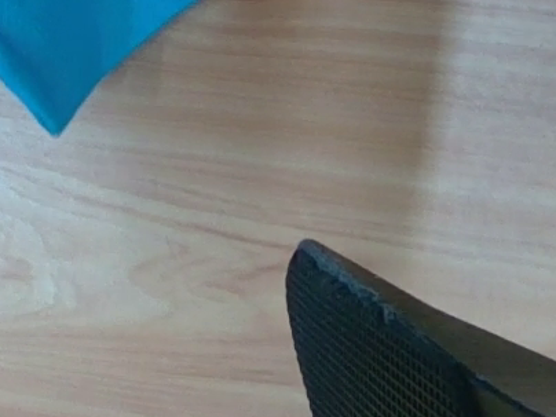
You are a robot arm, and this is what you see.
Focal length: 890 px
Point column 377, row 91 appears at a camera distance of 20.6 centimeters.
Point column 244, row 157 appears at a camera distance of 21.3 centimeters.
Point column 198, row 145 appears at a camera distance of 21.2 centimeters.
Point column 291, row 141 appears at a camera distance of 21.1 centimeters.
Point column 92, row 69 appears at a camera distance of 18.8 centimeters.
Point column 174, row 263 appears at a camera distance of 22.3 centimeters.
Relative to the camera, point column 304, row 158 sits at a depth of 21.2 centimeters.
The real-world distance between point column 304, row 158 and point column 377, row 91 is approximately 2.2 centimeters.
